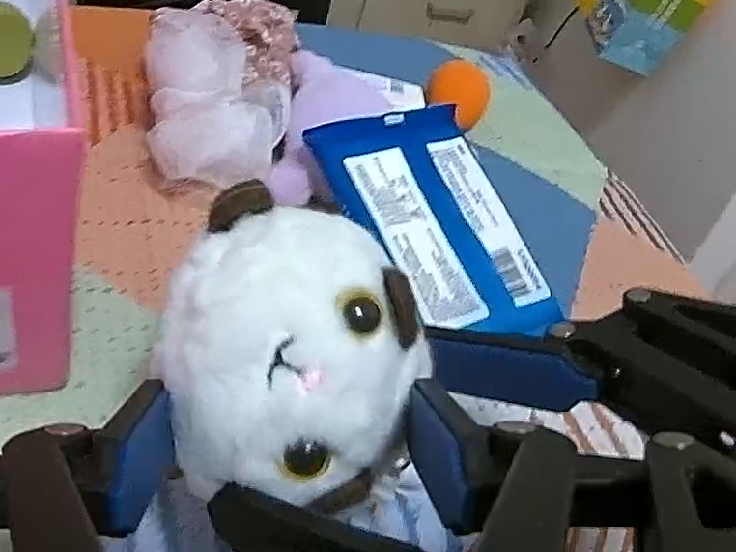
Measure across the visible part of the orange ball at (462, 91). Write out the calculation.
Physical span ≈ 4.0 cm
Endpoints: (434, 69), (484, 109)
Span in the image = √((484 - 434)² + (109 - 69)²) = 64 px
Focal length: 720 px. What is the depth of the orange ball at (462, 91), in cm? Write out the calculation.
Distance from the camera = focal length × physical span / span in the image = 720 × 4.0 / 64 = 45.0 cm
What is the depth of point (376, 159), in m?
0.32
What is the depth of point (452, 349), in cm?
19.1
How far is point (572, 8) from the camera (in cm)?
119.9
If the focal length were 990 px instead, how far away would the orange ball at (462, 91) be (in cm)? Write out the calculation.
Distance from the camera = focal length × physical span / span in the image = 990 × 4.0 / 64 = 61.9 cm
